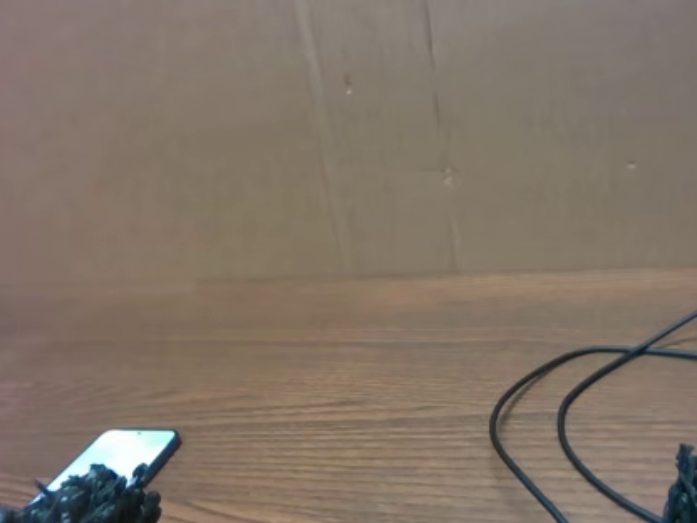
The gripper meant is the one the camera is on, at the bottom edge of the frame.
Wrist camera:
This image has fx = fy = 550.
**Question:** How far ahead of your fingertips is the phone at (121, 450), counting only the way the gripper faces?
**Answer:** 26.1 cm.

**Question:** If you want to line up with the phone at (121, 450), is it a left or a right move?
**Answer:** Left.

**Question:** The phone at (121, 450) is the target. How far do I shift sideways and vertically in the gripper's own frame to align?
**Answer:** Left by 22.4 cm, down by 21.1 cm.

